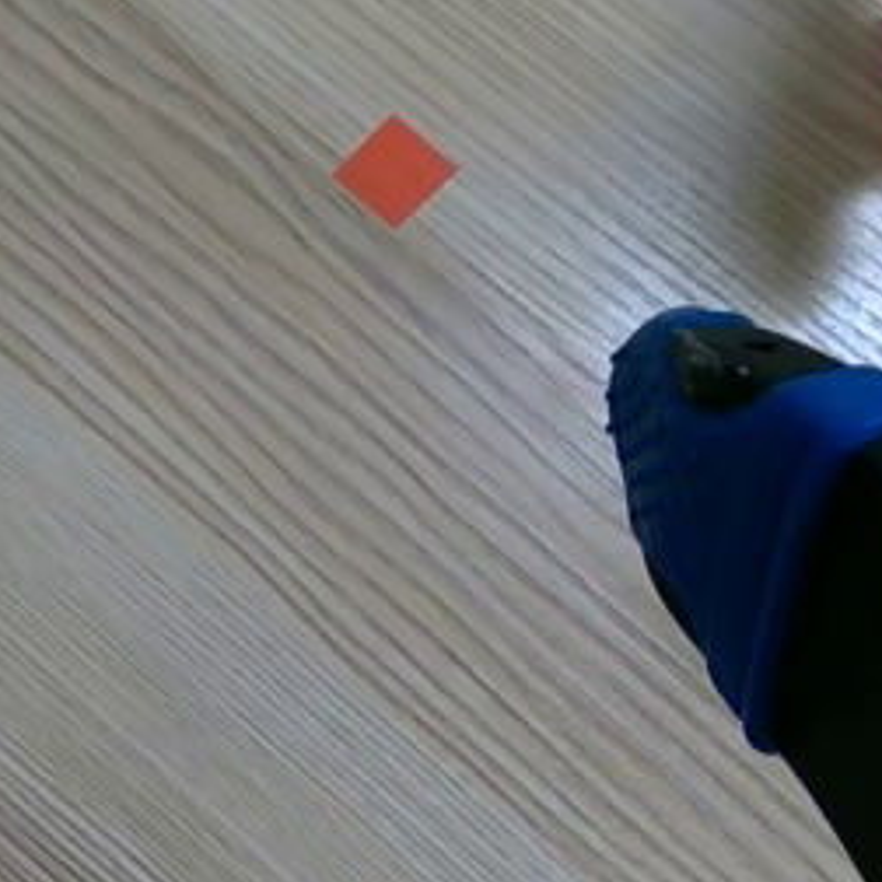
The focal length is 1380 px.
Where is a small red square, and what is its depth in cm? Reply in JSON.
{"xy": [393, 169], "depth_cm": 31.2}
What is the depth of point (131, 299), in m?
0.302
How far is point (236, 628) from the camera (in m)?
0.286
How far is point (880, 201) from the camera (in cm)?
31.7
